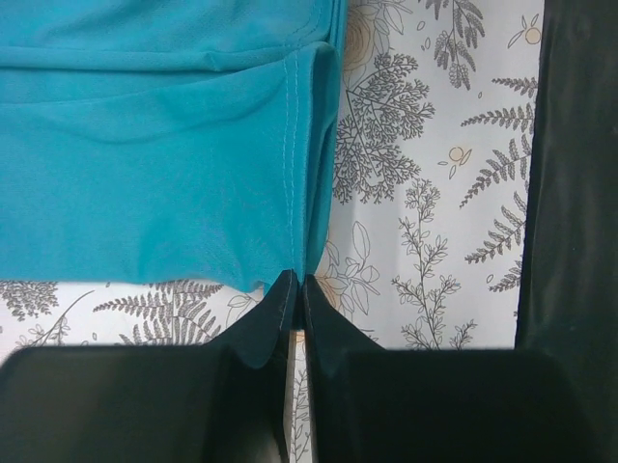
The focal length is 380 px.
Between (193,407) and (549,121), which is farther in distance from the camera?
(549,121)

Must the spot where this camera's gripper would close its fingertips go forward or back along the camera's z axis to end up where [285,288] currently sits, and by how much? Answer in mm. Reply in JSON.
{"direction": "back", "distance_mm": 28}

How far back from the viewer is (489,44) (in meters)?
0.20

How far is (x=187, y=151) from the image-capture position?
0.20 m

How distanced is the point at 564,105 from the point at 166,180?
0.21m

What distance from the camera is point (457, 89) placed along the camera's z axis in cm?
19.9

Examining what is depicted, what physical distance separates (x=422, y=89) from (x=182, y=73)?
0.425 feet

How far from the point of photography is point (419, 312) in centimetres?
20.1

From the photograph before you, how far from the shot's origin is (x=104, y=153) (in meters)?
0.21

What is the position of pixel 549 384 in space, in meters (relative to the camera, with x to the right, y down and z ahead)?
(0.021, 0.013, 0.031)

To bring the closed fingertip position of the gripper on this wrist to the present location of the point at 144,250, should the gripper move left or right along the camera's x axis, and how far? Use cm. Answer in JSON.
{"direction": "left", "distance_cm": 8.5}

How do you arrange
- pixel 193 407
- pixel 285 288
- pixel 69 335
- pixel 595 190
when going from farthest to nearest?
pixel 69 335 → pixel 595 190 → pixel 285 288 → pixel 193 407

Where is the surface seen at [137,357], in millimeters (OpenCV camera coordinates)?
(-14, 11, 33)

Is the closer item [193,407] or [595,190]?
[193,407]

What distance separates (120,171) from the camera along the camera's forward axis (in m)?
0.21

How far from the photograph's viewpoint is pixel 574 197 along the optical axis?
0.637ft

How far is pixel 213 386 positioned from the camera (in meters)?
0.03

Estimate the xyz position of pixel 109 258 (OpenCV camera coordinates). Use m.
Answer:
(-0.108, 0.013, 0.211)

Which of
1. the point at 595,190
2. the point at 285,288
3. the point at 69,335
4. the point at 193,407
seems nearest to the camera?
the point at 193,407

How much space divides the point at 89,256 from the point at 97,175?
46 millimetres

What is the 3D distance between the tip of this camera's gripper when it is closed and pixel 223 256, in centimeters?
6.6

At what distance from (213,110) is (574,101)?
18.8 centimetres

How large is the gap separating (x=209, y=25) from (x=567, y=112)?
194 millimetres

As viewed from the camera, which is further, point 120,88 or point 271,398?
point 120,88

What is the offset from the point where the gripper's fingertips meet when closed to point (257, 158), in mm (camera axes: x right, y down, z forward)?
(-22, -58, 52)

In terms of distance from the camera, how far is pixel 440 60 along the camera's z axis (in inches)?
7.88

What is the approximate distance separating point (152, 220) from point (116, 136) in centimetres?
5.0
